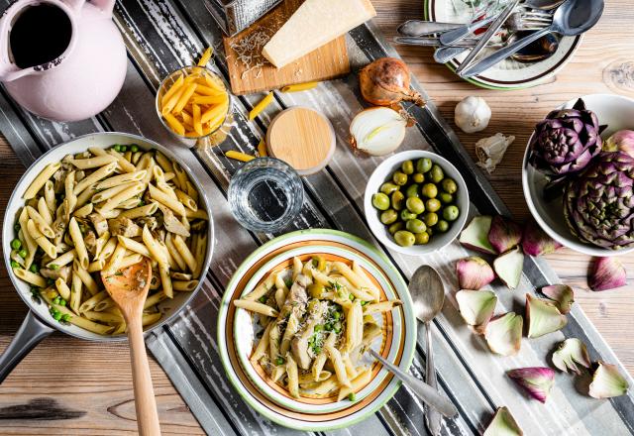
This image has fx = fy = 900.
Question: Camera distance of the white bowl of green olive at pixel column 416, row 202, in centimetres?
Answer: Around 111.1 cm

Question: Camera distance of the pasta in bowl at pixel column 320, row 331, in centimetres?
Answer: Around 109.3 cm

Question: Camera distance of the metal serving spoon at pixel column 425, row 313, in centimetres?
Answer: Around 114.1 cm

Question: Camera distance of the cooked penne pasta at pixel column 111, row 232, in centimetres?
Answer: Around 110.5 cm

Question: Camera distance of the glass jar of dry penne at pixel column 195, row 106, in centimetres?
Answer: Around 111.6 cm

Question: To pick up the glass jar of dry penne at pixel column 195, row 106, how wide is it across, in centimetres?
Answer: Around 9.1 cm

